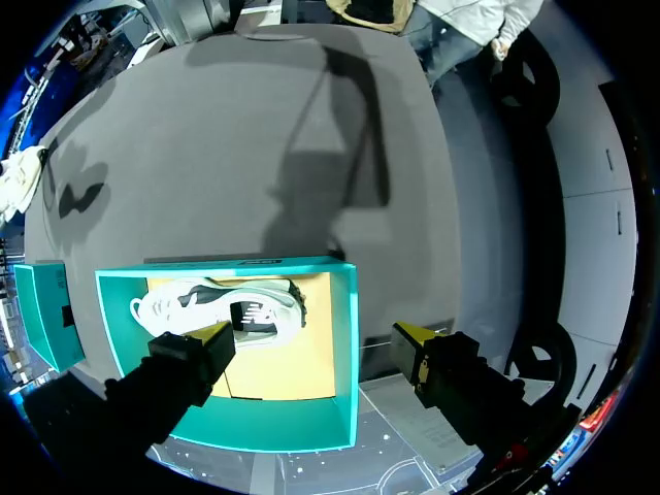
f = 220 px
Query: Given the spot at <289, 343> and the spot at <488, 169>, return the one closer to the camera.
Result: the spot at <289, 343>
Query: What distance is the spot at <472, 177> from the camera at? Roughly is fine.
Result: approx. 0.41 m
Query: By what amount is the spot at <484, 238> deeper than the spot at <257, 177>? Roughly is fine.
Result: approx. 0.06 m
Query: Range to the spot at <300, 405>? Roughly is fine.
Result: approx. 0.34 m
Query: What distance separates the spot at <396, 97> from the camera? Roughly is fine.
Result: approx. 0.38 m
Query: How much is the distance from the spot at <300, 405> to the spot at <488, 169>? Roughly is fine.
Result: approx. 0.69 m
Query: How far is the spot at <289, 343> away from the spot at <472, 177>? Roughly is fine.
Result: approx. 0.53 m
